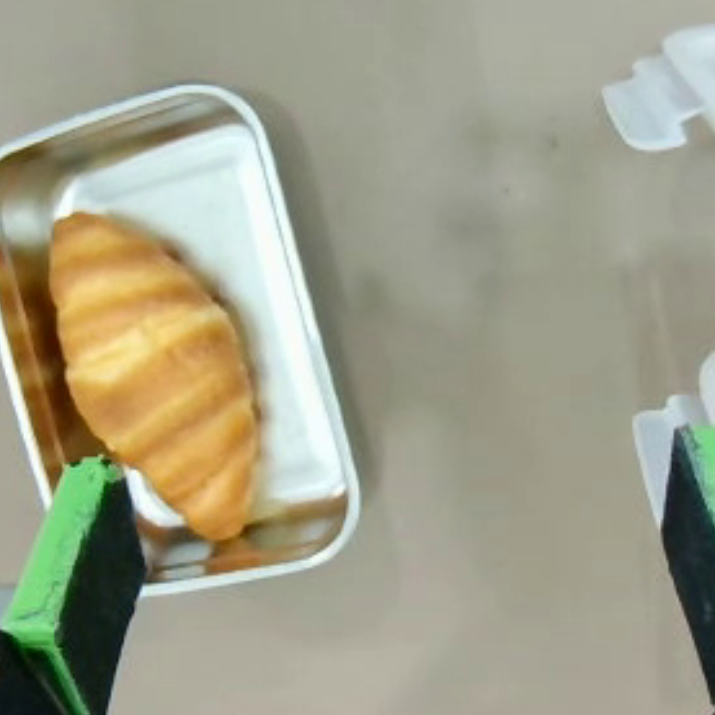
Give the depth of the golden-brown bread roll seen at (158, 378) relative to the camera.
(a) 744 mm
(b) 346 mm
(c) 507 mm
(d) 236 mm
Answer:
b
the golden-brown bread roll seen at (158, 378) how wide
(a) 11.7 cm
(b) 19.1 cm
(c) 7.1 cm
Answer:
c
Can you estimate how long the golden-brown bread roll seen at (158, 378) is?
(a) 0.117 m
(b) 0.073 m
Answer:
a
